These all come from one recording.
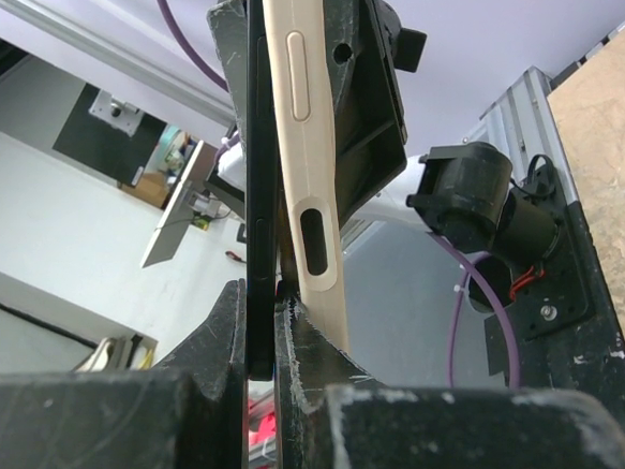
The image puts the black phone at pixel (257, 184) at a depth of 0.112 m.
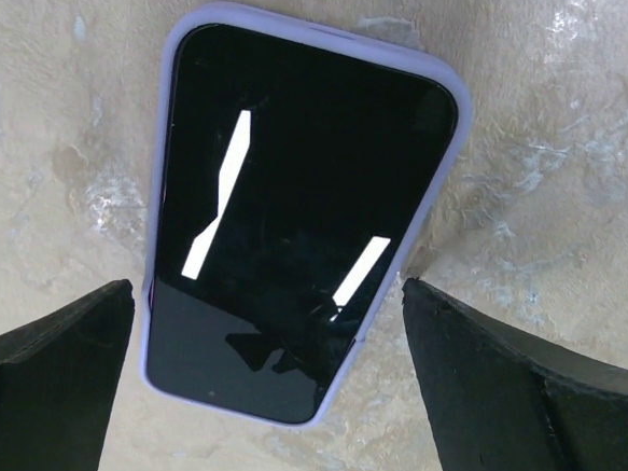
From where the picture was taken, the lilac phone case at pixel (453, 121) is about 0.117 m away.
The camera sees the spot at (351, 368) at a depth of 0.184 m.
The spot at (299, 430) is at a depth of 0.211 m.
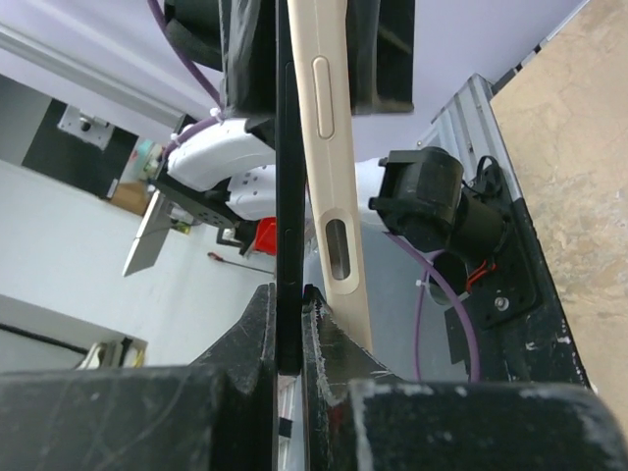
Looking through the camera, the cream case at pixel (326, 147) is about 0.102 m away.
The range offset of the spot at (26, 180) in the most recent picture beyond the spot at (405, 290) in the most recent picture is 2.120 m.
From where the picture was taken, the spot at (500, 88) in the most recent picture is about 0.613 m away.
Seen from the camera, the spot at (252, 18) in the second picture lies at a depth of 0.107 m.
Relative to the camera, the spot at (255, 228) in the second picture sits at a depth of 0.138 m.
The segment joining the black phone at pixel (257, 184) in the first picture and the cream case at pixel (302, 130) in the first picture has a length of 0.018 m.
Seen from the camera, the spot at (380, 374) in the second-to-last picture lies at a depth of 0.184 m.
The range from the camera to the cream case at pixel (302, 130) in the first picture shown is 0.104 m.
